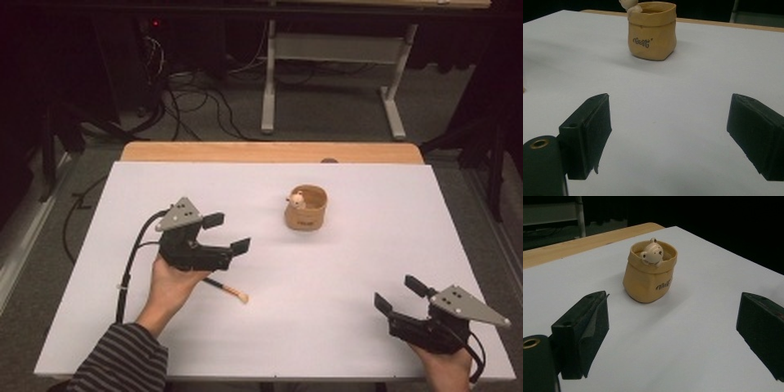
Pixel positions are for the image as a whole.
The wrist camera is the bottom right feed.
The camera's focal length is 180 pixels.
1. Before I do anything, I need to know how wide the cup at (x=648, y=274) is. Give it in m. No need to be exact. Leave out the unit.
0.08
